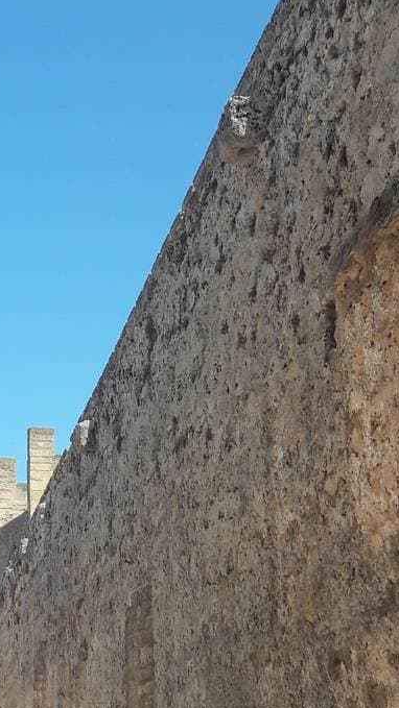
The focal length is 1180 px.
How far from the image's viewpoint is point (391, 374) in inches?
149

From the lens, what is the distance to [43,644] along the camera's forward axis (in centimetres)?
1276

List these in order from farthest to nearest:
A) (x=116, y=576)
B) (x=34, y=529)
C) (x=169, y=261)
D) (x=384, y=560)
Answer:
1. (x=34, y=529)
2. (x=116, y=576)
3. (x=169, y=261)
4. (x=384, y=560)

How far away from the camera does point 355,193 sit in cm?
421

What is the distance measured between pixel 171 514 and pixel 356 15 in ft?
11.2

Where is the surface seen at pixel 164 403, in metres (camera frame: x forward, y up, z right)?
(7.25, -0.31, -0.22)

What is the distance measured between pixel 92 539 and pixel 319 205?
5.80 meters

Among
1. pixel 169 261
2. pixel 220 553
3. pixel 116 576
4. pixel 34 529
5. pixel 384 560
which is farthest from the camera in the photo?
pixel 34 529

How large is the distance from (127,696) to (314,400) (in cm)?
430

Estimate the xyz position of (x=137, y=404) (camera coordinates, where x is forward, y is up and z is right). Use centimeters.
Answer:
(813, -35, -43)

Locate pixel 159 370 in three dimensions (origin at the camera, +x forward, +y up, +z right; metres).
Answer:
(7.46, -0.11, -0.25)

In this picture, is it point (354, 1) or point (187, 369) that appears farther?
point (187, 369)

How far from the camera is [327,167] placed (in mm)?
4533

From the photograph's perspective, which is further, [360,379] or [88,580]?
[88,580]

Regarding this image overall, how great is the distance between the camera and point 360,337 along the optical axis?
4070 mm

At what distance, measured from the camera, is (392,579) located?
3.69m

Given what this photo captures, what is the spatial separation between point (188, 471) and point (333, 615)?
95.0 inches

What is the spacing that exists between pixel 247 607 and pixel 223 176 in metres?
2.17

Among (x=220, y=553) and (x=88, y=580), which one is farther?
(x=88, y=580)

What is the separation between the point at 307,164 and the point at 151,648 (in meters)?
3.71

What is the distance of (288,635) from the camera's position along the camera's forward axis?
15.4ft

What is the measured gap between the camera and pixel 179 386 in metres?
6.87

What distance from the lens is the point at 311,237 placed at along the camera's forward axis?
4686mm
